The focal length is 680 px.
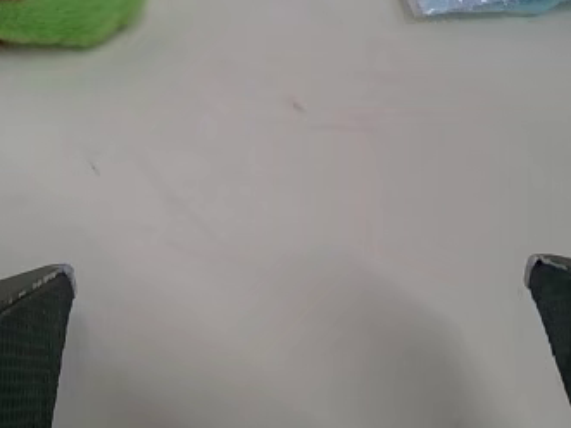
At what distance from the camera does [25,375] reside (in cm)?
7.8

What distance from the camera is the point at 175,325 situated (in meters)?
0.126

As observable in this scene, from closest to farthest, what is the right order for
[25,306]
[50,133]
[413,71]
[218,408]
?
[25,306]
[218,408]
[50,133]
[413,71]

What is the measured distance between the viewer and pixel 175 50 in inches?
6.81

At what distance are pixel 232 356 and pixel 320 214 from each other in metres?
0.040

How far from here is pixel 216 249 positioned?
0.456 ft

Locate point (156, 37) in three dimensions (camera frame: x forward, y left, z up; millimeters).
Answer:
(175, 34, 46)

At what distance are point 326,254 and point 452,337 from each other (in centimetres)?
3.0

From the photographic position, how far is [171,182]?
147 mm

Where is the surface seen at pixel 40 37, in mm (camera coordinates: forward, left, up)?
(163, 60, 44)

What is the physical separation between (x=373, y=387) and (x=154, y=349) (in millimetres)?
41

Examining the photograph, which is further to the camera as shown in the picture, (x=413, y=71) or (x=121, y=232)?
(x=413, y=71)

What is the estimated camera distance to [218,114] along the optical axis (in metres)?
0.162

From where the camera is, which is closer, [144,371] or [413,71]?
[144,371]

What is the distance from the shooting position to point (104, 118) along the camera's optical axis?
0.155 meters

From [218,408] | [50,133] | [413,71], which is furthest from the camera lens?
[413,71]

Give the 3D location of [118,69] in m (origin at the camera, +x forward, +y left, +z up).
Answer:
(0.165, 0.041, 0.035)

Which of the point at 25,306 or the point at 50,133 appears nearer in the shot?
the point at 25,306

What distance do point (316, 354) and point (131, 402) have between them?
35 mm

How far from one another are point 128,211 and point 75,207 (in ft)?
0.036

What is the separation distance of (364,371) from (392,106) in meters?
0.076

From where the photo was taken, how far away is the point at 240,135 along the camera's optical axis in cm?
15.9

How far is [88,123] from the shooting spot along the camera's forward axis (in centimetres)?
15.3
